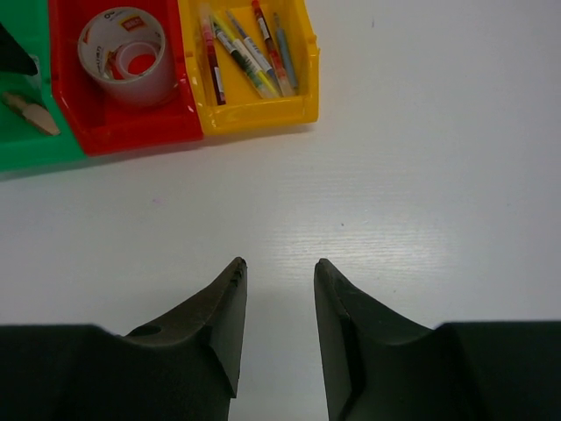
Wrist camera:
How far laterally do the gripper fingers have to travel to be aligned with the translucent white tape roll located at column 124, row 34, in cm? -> 16.3 to the left
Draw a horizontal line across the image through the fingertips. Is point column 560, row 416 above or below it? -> below
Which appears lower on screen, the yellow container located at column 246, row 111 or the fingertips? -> the fingertips
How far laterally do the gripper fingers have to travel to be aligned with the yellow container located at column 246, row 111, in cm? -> 3.3 to the left
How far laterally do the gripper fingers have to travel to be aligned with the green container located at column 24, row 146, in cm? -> 24.6 to the left
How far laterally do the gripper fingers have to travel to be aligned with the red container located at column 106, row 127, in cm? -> 16.6 to the left
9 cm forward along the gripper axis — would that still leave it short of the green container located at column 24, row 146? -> yes
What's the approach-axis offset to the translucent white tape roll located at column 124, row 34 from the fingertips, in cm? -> 29.5
